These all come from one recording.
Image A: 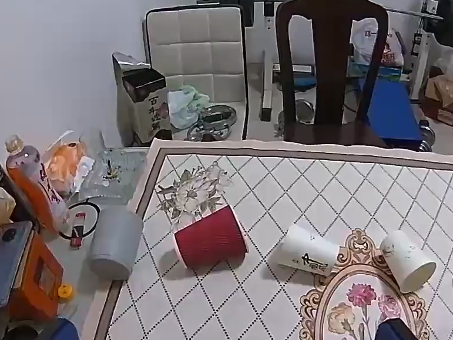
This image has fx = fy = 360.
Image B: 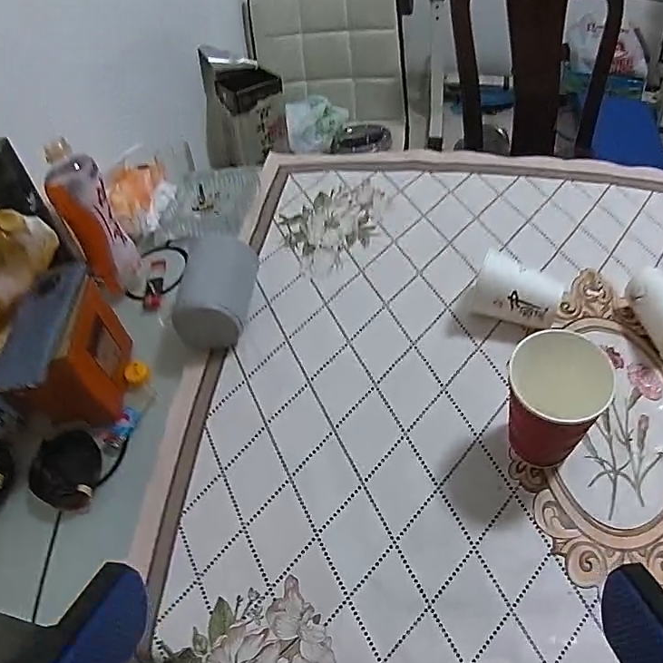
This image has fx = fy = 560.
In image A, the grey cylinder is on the left.
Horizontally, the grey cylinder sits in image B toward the left.
